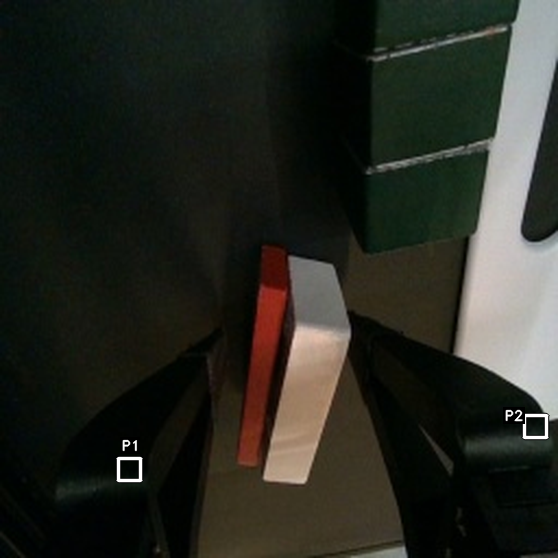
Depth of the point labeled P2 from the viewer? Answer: 7.3 centimetres
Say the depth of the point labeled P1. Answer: 6.9 centimetres
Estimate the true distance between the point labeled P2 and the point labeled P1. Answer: 8.6 centimetres
